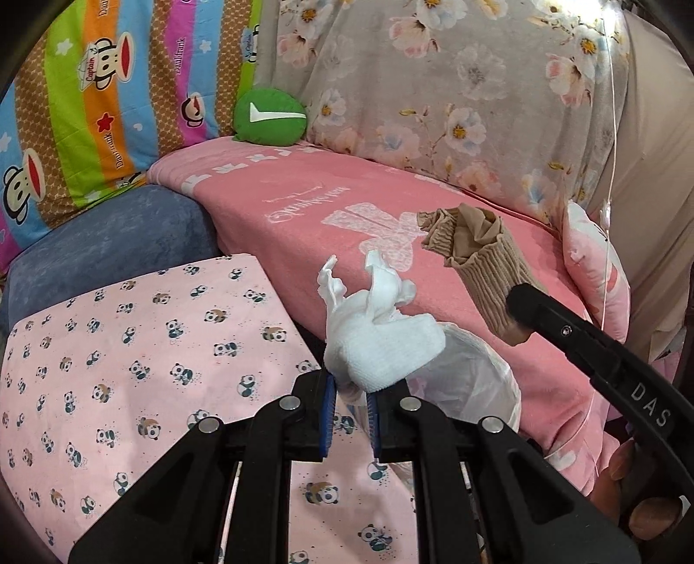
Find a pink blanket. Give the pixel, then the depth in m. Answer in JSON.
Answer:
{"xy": [304, 208], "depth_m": 0.588}

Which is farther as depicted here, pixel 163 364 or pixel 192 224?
pixel 192 224

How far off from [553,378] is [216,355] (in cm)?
54.1

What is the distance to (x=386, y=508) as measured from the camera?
21.0 cm

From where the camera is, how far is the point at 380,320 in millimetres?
110

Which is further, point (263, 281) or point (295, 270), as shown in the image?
point (295, 270)

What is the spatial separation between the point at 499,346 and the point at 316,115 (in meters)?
1.147

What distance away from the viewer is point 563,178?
65.7cm

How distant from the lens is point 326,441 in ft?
0.227

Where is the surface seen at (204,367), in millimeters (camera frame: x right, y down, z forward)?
(-197, 110, 303)

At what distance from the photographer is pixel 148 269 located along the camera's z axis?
55.9 cm

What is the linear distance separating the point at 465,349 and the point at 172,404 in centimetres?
44.9

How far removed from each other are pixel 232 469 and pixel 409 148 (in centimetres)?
108.0

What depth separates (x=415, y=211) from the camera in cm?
68.5

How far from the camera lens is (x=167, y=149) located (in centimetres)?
75.7

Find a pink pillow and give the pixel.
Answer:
(594,269)

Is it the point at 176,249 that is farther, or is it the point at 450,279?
the point at 176,249

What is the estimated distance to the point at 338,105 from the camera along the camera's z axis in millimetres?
939

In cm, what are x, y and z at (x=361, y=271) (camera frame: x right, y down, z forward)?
(1.4, -2.3, 46.7)
